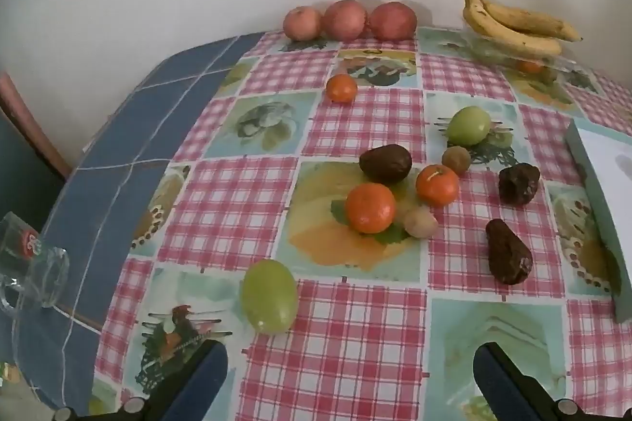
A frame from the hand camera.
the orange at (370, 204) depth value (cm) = 21.4
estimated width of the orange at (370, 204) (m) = 0.038
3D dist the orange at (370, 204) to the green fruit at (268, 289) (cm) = 9.4
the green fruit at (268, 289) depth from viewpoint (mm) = 187
